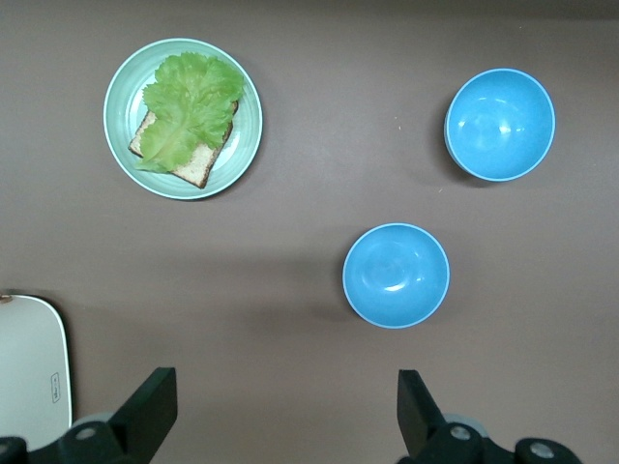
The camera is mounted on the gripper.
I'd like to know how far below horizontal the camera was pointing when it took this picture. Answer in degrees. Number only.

85

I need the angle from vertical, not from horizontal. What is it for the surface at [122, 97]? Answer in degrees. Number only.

61

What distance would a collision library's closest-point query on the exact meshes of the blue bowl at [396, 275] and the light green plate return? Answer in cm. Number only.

17.1

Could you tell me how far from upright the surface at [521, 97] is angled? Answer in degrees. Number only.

38

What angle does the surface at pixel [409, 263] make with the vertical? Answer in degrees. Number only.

70

